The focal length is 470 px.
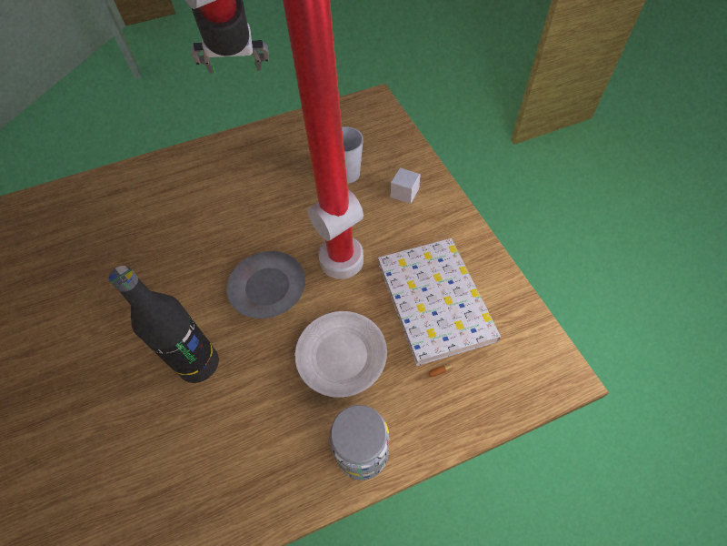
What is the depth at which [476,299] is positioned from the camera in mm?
881

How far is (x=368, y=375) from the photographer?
32.29 inches

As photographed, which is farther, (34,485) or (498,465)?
(498,465)

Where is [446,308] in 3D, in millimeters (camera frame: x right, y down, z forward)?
(156, 66, 874)

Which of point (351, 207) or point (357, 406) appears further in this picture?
point (351, 207)

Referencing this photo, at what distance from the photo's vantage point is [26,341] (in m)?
0.896

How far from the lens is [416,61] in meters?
2.614

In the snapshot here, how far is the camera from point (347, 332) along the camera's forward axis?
0.876 metres

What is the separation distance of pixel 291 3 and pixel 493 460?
4.554ft

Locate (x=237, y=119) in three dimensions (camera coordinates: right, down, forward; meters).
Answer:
(-0.649, -0.790, 2.400)

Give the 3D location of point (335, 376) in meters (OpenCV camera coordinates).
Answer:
(-0.049, 0.184, 0.830)

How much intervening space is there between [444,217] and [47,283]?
2.786 ft

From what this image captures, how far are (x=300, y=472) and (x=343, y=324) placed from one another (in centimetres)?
26.7

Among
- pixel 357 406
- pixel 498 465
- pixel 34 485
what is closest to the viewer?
pixel 357 406

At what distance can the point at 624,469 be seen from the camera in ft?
4.705

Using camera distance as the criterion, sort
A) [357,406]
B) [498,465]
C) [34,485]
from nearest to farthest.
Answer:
[357,406]
[34,485]
[498,465]

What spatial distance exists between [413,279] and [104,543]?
2.175 feet

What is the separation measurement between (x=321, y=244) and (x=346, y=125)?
15.05 inches

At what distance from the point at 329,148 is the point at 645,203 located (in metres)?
1.830

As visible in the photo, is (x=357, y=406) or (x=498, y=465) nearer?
(x=357, y=406)

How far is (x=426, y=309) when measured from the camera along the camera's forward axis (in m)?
0.873

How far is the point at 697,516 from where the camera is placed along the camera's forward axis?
1.358 m

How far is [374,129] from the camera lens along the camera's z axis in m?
1.186
